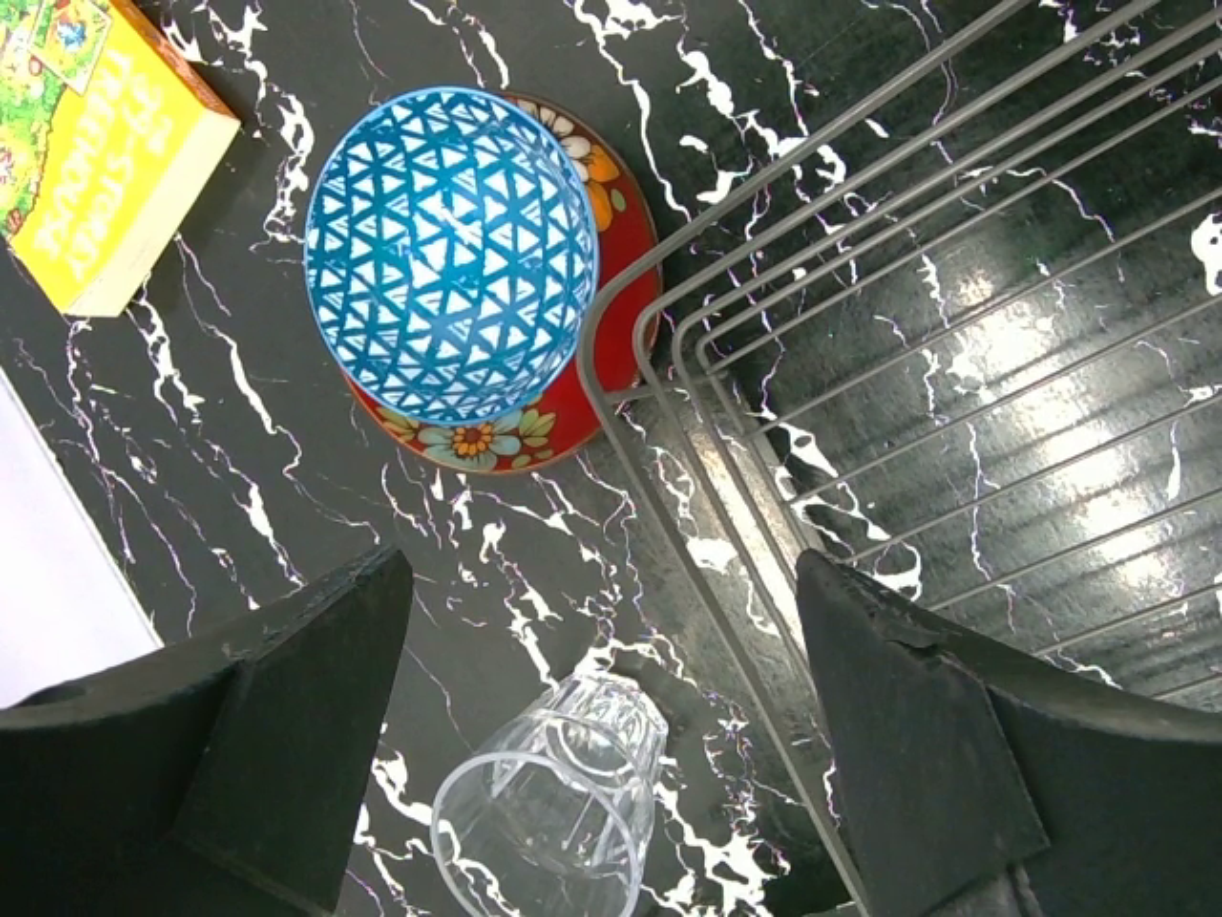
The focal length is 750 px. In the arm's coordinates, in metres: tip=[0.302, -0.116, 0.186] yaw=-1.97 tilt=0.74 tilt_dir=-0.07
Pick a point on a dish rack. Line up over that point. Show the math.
Dish rack: at (770, 478)
Going straight down, the gripper lands at: (726, 444)
Error right in the image ≈ 0.018 m
Error up in the image ≈ -0.013 m
Image right, in the arm's axes = (cos(yaw), sin(yaw)) = (cos(-1.97), sin(-1.97)) = (-0.389, -0.921)
Image up, in the arm's axes = (-sin(yaw), cos(yaw)) = (0.921, -0.389)
Move = error right * image right + error up * image up = 0.018 * (-0.389, -0.921) + (-0.013) * (0.921, -0.389) = (-0.019, -0.012) m
Goal = tip + move = (0.302, -0.116) + (-0.019, -0.012) = (0.283, -0.128) m
Length of the move = sqrt((-0.019)^2 + (-0.012)^2) = 0.022 m
Lined up already (within 0.02 m)? 0.022 >= 0.02, so no
